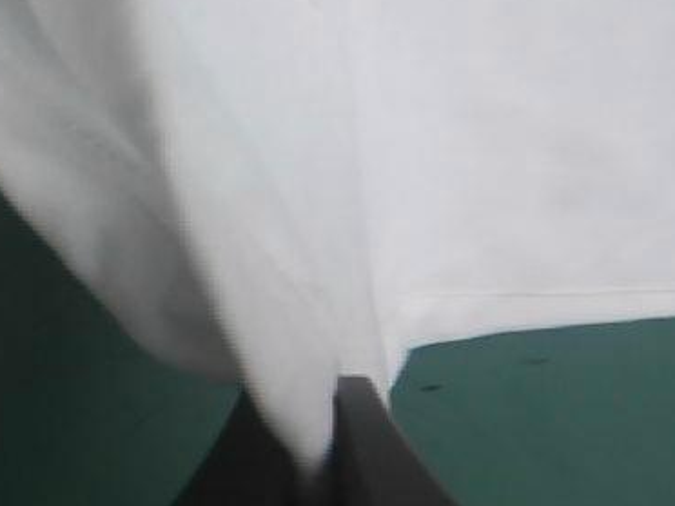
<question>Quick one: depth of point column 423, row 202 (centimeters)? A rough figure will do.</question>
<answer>23 cm.</answer>
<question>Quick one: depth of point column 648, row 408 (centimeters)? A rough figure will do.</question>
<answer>28 cm.</answer>
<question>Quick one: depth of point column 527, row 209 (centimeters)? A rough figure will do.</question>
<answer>23 cm.</answer>
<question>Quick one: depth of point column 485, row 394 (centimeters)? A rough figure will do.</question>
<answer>27 cm.</answer>
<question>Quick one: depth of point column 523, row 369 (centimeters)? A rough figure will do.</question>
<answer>27 cm.</answer>
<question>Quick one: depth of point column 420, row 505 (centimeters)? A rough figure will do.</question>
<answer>9 cm.</answer>
